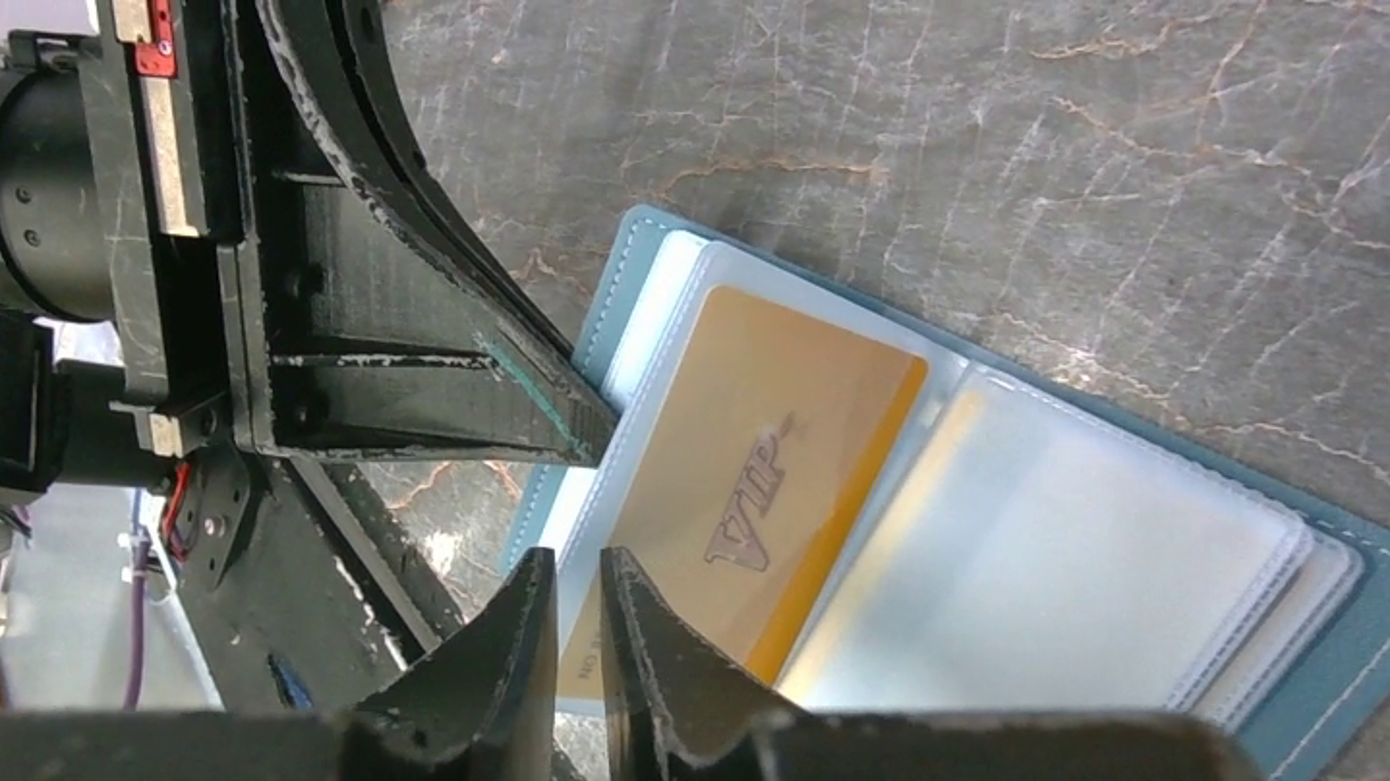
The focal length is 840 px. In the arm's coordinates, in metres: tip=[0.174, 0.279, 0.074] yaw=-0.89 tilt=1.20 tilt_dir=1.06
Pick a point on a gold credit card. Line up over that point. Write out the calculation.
Gold credit card: at (791, 397)
Going straight down, the gripper lands at: (668, 567)
Gap right in the picture ≈ 0.027 m
Gap up in the picture ≈ 0.031 m
Picture right, in the arm's axes = (cos(yaw), sin(yaw)) = (cos(-0.89), sin(-0.89)) = (0.629, -0.777)
Picture up, in the arm's axes = (-sin(yaw), cos(yaw)) = (0.777, 0.629)
Move = gap right · picture right + gap up · picture up = 0.027 · (0.629, -0.777) + 0.031 · (0.777, 0.629) = (0.041, -0.001) m
New position = tip + move = (0.174, 0.279) + (0.041, -0.001) = (0.215, 0.278) m
Distance to move = √(0.041² + (-0.001)²) = 0.041 m
Lined up to begin with (within 0.02 m)? 0.041 ≥ 0.02, so no
